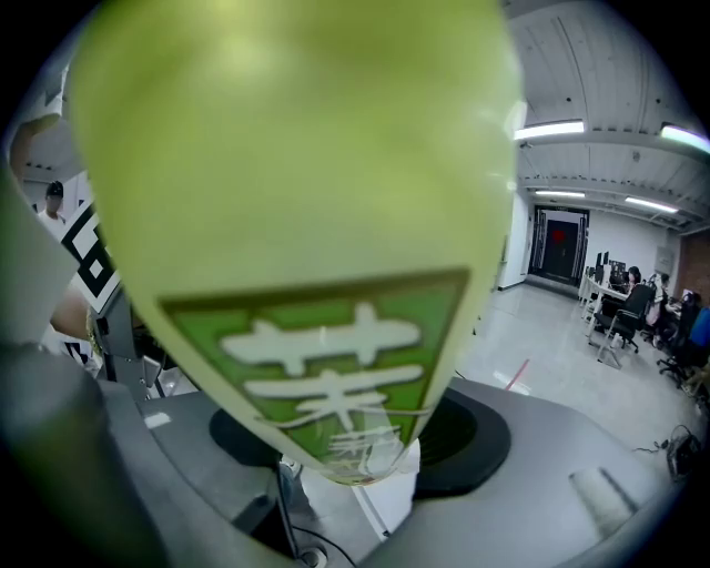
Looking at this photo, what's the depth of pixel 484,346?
Somewhere near 139.1 cm.

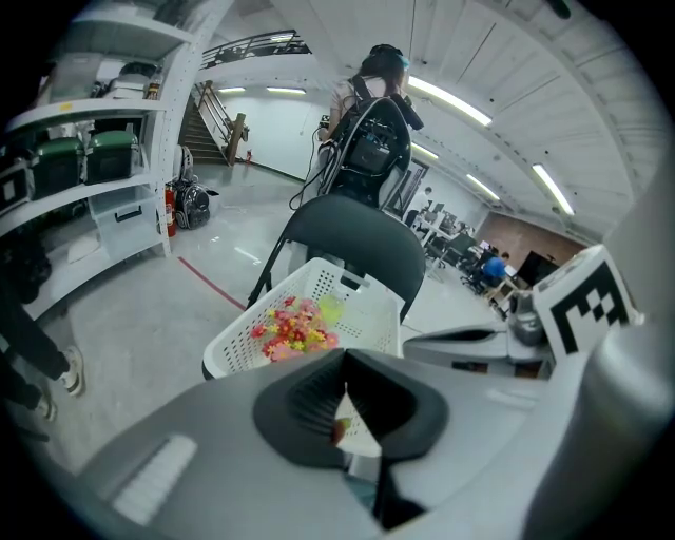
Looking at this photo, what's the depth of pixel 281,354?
Somewhere near 21.9 cm.

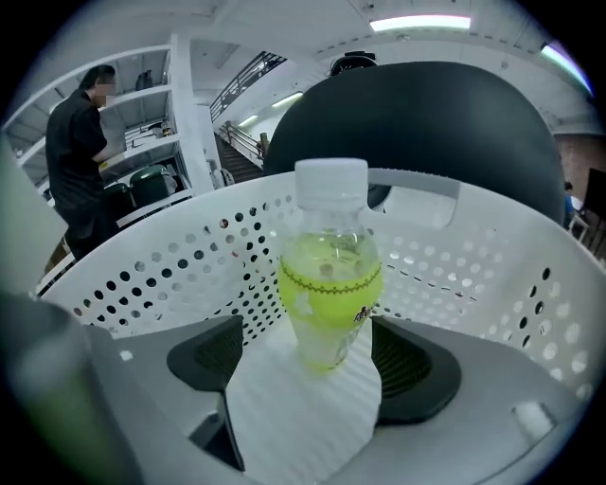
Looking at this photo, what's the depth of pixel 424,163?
Somewhere near 10.6 cm.

